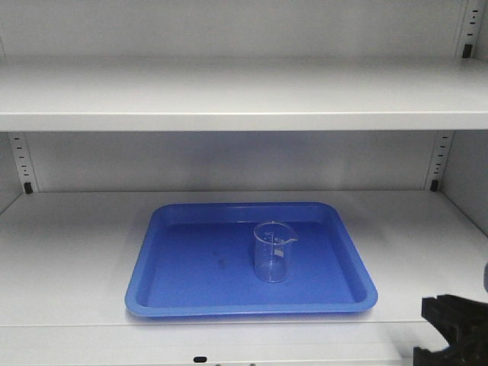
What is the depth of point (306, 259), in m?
0.60
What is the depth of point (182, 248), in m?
0.62
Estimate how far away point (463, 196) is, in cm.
73.0
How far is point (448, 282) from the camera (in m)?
0.56
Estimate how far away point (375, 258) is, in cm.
61.4
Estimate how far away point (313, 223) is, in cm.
69.2
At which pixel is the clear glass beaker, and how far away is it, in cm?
(271, 260), 58.6 cm
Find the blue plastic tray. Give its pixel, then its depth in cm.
(191, 261), 59.7 cm
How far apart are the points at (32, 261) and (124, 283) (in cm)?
16.8
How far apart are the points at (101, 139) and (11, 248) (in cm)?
26.3
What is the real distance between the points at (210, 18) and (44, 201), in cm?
48.9
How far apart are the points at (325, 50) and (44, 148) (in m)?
0.59
